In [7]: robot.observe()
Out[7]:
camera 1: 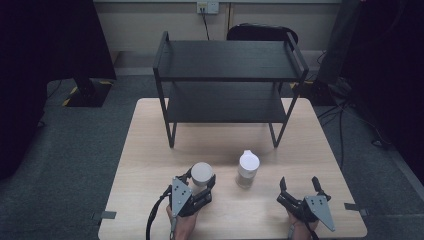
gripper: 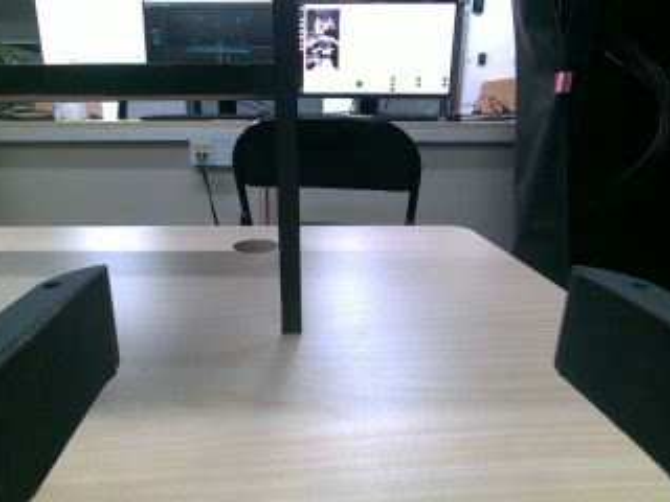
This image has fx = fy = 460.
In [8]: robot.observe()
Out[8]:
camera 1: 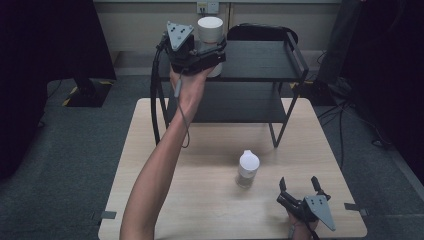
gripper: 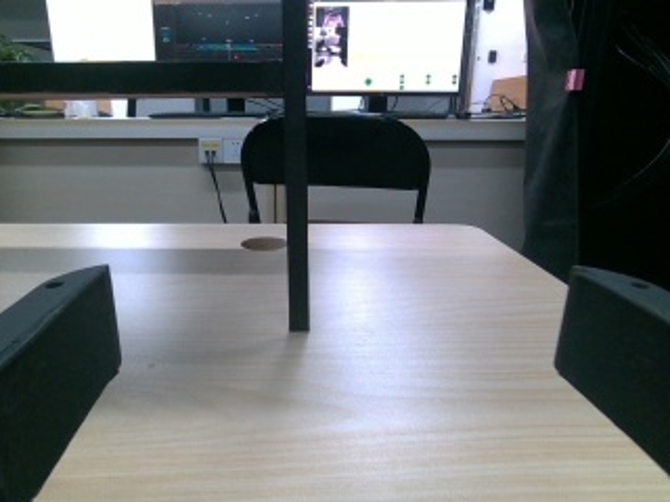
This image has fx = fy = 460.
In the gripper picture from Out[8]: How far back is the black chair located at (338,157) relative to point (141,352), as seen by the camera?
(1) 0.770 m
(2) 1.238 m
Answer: 1
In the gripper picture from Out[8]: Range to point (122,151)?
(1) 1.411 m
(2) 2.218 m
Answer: 1
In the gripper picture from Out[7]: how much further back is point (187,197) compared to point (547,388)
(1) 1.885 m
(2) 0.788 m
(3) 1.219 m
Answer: 3
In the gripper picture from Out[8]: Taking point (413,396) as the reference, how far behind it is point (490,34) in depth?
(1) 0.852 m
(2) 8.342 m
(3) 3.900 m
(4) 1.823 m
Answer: 3
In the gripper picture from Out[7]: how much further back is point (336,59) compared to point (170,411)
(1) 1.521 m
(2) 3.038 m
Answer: 1
